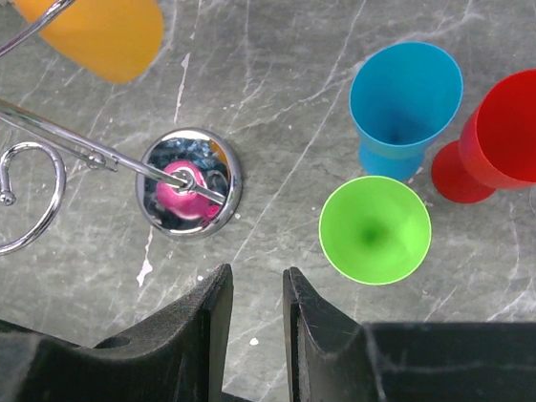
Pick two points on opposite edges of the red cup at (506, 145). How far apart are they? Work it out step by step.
True size ≈ 7.5 cm
Edges: (491, 89), (518, 187)
Apparent size = √((518 − 491)² + (187 − 89)²) = 102 px
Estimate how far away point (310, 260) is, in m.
0.46
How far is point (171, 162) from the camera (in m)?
0.48
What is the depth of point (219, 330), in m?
0.12
